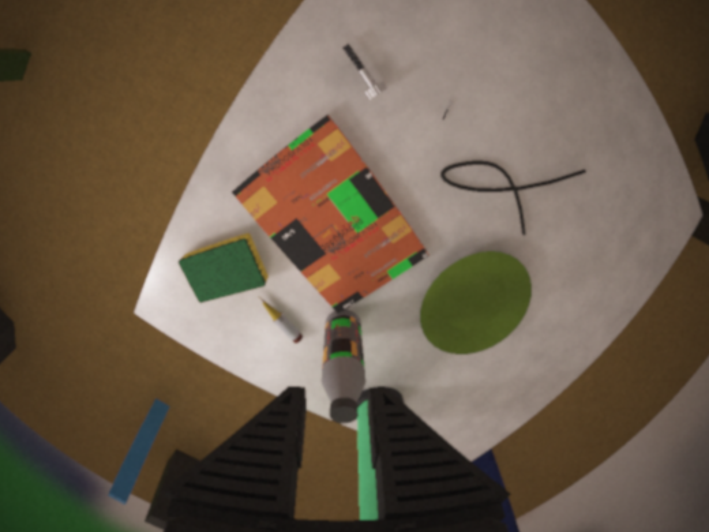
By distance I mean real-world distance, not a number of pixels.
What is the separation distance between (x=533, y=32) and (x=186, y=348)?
190.0cm

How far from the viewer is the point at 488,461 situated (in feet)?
6.476

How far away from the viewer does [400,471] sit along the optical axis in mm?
82

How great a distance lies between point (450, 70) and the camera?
0.325 meters

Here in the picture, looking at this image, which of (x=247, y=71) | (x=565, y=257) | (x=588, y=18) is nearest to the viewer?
(x=588, y=18)

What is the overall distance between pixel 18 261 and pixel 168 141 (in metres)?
1.493

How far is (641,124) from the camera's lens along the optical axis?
13.69 inches

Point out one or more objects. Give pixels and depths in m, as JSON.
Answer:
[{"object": "sponge", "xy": [224, 269], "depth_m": 0.398}, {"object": "bolt", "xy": [364, 74], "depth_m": 0.312}, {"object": "bottle", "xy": [342, 364], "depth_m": 0.359}, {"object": "marker", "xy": [282, 322], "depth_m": 0.447}, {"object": "book", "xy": [330, 216], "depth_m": 0.386}, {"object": "plate", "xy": [476, 303], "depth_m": 0.462}]

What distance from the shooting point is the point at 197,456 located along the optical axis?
213.9cm

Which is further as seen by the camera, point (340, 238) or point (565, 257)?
point (565, 257)

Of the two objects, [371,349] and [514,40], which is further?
[371,349]

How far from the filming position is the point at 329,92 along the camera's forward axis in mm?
333

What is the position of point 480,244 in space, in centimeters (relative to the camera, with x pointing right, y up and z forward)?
(17.0, 2.7, 42.5)

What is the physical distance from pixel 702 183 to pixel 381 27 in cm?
253.6

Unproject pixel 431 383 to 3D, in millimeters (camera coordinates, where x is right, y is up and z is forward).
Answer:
(133, -203, 537)

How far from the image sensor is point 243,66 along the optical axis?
1.038m

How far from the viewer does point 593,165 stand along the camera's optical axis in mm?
378

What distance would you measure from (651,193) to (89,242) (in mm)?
2082
